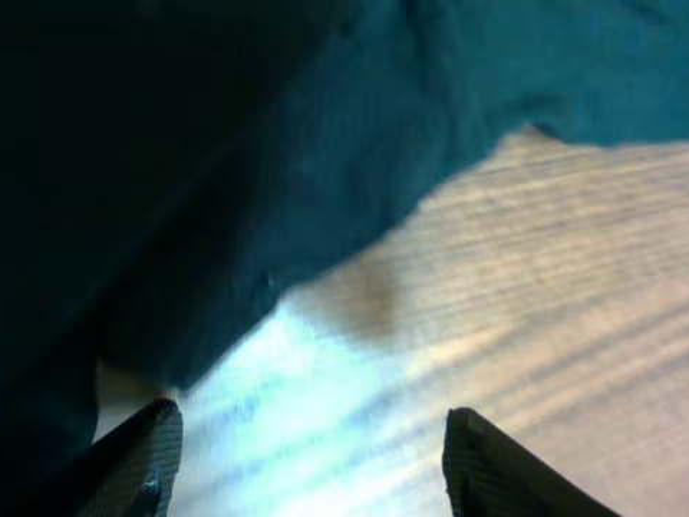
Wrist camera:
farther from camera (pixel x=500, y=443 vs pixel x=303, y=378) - Pixel x=303, y=378
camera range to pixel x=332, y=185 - 9.0 cm
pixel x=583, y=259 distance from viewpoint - 12.1 cm
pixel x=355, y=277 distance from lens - 10.1 cm
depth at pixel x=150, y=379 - 9.5 cm
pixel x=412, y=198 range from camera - 9.6 cm
